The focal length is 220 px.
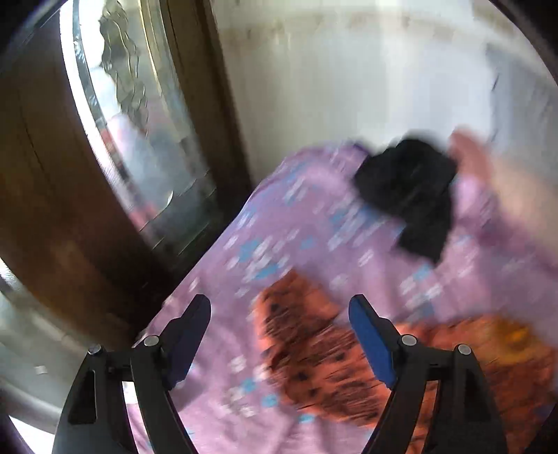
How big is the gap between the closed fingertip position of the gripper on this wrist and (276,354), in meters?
0.213

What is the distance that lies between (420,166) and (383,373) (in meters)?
0.580

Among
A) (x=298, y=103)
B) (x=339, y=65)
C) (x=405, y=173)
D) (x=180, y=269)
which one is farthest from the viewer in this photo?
(x=180, y=269)

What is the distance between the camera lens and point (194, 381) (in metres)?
0.275

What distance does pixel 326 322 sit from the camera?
0.331m

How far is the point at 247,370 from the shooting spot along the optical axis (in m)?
0.290

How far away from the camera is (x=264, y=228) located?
0.507 metres

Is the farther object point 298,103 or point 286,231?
point 298,103

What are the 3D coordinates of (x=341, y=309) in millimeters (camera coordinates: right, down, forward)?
(111, 121, 347)

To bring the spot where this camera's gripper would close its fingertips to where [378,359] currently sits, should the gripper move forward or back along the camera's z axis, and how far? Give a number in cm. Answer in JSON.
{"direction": "back", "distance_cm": 6.0}

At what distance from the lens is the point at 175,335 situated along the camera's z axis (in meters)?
0.073

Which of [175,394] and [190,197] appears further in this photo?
[190,197]

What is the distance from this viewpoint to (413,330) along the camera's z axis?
0.933 ft

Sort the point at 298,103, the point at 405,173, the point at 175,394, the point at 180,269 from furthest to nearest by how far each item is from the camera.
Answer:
1. the point at 180,269
2. the point at 298,103
3. the point at 405,173
4. the point at 175,394

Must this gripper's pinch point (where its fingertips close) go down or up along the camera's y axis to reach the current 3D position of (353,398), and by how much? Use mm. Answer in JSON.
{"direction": "down", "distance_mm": 184}

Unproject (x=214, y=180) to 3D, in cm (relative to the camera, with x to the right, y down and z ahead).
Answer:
(-26.6, -24.8, 83.8)

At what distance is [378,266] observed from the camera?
39.1cm

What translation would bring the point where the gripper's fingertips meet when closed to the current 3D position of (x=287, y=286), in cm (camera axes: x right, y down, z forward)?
(1.7, 4.9, 24.8)

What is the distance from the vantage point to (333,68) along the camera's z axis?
1.810ft

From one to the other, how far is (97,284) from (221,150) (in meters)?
0.691

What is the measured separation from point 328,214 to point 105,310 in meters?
0.748

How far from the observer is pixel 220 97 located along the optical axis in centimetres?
69.1

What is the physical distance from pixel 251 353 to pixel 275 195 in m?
0.408

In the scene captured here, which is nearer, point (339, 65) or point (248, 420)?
point (248, 420)

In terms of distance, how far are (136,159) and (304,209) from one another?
1.730 feet

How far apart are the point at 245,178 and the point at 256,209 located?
50.0cm

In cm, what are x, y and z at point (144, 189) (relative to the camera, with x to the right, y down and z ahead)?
(-43.1, -16.3, 57.9)
